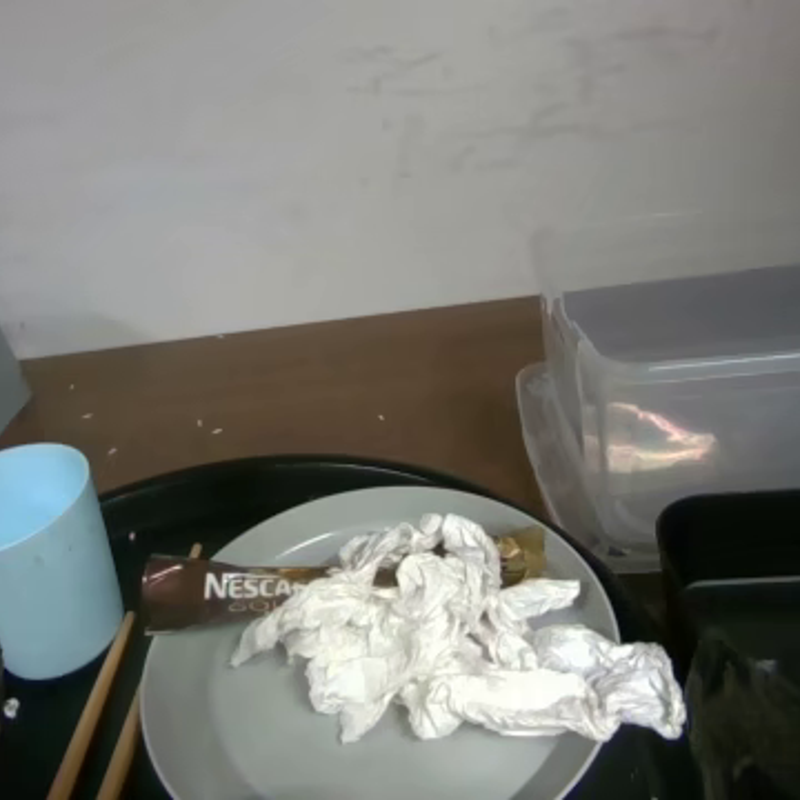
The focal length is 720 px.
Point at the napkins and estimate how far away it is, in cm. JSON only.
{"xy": [458, 634], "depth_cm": 27.0}
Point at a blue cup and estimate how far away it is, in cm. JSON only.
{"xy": [18, 552], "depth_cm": 27.6}
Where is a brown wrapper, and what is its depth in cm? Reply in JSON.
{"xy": [236, 587], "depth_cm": 29.5}
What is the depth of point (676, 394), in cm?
28.0
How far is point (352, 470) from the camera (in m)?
0.393
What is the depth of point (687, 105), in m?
0.529
